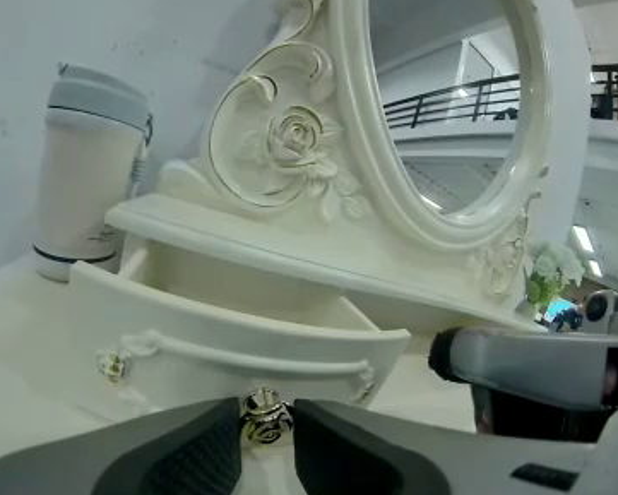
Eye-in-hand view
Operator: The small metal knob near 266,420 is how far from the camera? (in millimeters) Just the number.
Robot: 91
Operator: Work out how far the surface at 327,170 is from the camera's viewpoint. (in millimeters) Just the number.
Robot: 295
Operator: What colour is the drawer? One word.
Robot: White
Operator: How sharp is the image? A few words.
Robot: Slightly soft and grainy
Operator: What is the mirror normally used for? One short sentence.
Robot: It is used for looking at your own reflection.
